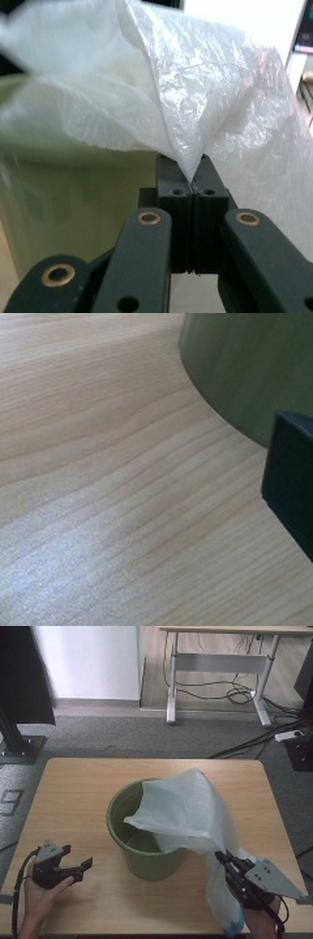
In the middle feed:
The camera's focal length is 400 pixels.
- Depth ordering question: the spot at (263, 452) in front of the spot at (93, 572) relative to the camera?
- Nope.
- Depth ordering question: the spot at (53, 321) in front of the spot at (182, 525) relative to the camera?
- Nope.
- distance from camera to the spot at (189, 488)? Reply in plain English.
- From the lens, the spot at (189, 488) is about 0.186 metres away.
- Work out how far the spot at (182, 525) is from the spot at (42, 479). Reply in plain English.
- The real-world distance between the spot at (182, 525) and the spot at (42, 479) is approximately 0.063 metres.
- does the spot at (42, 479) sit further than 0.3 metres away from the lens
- Nope.
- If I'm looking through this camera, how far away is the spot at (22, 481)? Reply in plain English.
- The spot at (22, 481) is at a depth of 0.165 metres.
